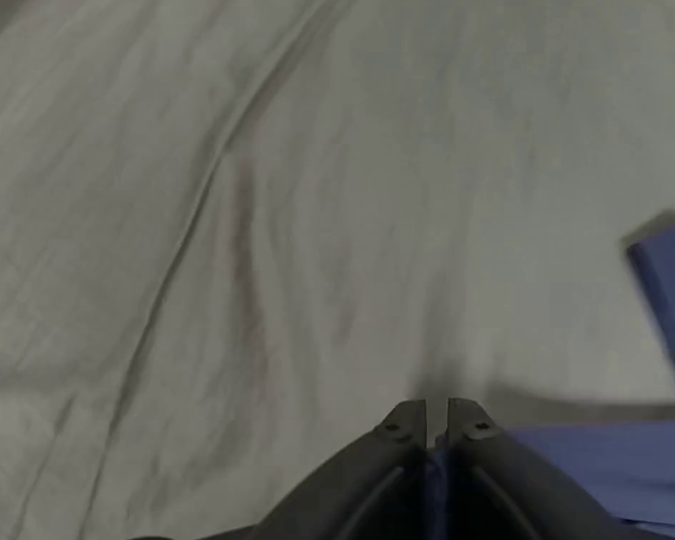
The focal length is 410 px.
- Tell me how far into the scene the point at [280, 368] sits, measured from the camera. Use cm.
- roughly 16.0 centimeters
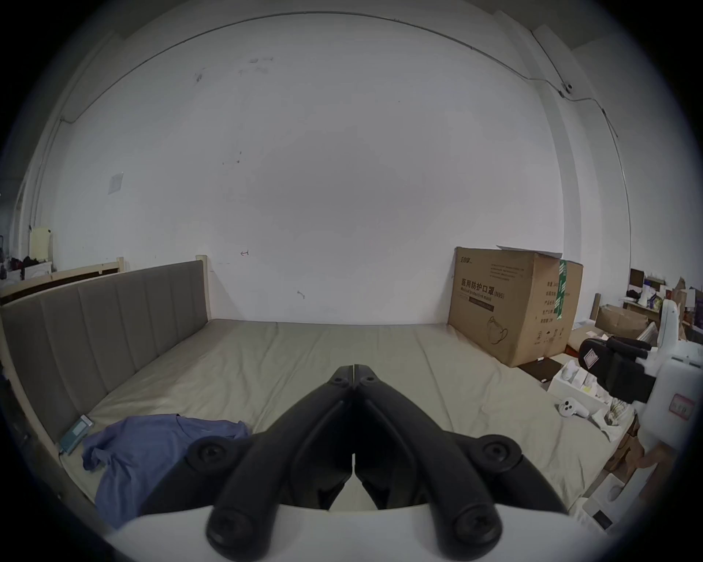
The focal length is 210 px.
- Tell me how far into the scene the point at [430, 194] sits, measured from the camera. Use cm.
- roughly 110.7 centimeters
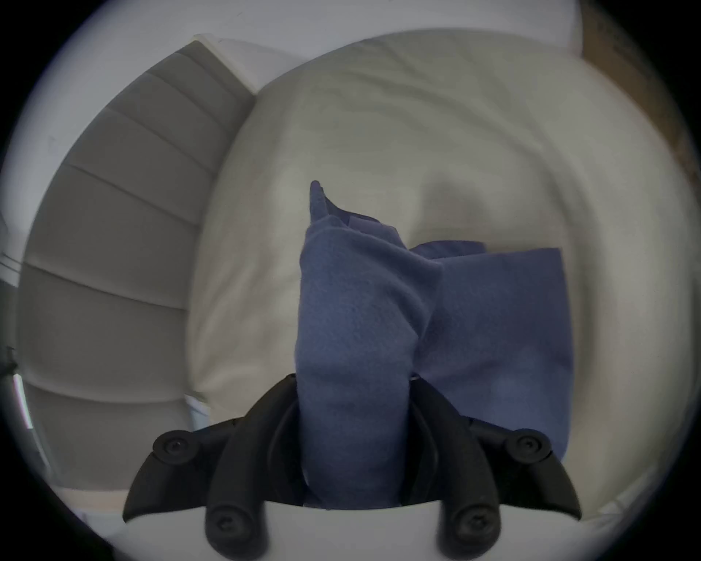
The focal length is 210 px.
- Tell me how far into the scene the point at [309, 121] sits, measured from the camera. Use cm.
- roughly 29.2 centimeters
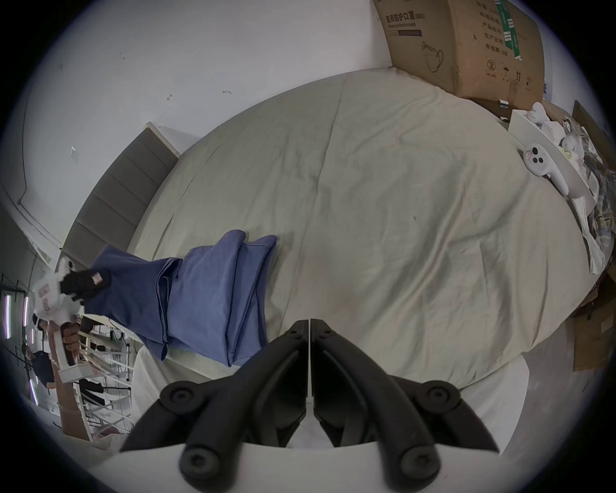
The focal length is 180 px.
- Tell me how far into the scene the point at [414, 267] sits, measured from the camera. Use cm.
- roughly 16.9 centimeters
